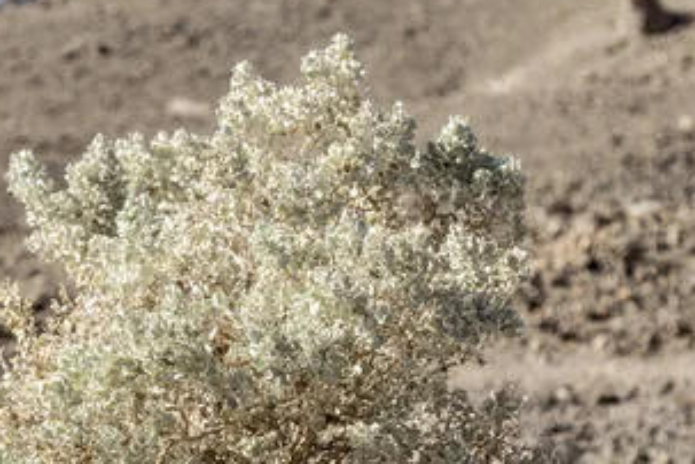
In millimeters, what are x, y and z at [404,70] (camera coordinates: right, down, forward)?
(1203, -3402, 37426)

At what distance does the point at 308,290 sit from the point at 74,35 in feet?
115

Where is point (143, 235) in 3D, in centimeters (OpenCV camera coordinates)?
(-75, 1, 651)

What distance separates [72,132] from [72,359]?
2688 centimetres

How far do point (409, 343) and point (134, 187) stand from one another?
1.50 metres

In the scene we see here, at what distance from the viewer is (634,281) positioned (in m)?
19.3

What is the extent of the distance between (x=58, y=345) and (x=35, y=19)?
120 ft

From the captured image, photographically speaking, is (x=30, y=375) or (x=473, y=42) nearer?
(x=30, y=375)

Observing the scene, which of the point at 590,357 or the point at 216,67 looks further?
the point at 216,67

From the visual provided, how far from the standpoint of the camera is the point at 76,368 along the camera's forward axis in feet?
19.8

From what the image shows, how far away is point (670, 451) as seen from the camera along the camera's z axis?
1478cm

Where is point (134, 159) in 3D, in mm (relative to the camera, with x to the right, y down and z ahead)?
(-884, -300, 7306)

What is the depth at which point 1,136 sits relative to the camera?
3191 cm

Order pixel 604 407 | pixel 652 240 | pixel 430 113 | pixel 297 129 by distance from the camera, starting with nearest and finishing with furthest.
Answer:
pixel 297 129 < pixel 604 407 < pixel 652 240 < pixel 430 113

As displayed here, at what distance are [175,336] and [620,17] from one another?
32.1 m

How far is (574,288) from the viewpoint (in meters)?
19.3

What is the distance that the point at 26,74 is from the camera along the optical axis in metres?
37.7

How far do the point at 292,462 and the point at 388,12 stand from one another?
35.7m

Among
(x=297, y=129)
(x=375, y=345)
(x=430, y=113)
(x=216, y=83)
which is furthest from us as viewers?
(x=216, y=83)

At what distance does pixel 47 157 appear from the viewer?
29.9m

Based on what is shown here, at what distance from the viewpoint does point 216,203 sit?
687cm

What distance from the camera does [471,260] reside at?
6334mm
